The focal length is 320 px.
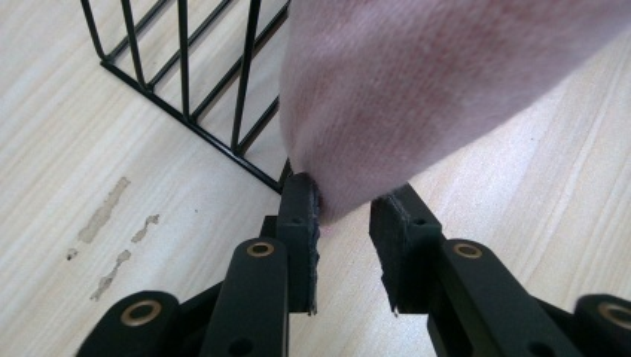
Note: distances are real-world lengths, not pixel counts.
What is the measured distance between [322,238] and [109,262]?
0.368ft

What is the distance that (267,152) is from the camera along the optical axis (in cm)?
18.0

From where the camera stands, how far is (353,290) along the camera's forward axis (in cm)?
16.8

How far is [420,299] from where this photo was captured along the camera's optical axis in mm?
81

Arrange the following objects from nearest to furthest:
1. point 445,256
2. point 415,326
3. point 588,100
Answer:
point 445,256
point 415,326
point 588,100

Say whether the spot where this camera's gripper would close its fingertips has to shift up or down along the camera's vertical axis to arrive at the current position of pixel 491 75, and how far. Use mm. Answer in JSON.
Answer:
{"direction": "up", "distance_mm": 23}

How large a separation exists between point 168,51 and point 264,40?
58 mm

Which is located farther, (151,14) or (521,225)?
(151,14)

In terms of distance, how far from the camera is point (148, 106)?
0.185m

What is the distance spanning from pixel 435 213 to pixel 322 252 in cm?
6.5

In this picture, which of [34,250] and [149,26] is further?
[149,26]

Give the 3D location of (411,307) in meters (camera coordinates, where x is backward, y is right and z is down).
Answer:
(-0.081, 0.024, 0.032)

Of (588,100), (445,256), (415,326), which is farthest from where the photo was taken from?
(588,100)

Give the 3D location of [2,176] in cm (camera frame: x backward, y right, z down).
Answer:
(-17.8, -17.4, -0.1)

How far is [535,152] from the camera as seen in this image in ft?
0.601

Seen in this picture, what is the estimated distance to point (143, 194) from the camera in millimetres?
175

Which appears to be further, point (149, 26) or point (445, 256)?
point (149, 26)

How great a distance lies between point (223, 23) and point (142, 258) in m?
0.145

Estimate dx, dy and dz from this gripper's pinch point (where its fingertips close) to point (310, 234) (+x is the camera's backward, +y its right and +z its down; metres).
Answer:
(0.037, -0.011, 0.006)

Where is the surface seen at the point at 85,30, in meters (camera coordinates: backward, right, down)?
(-0.195, -0.140, -0.091)

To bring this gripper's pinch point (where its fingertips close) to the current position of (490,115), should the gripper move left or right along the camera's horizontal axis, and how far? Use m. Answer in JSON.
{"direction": "right", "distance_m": 0.021}

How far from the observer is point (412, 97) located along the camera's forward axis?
6.0cm

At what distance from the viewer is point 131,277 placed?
0.548ft

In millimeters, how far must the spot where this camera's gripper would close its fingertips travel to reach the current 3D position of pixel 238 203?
80

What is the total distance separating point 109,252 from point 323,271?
0.372ft

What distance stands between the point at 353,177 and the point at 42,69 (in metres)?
0.216

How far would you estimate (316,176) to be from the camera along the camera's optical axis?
0.090 metres
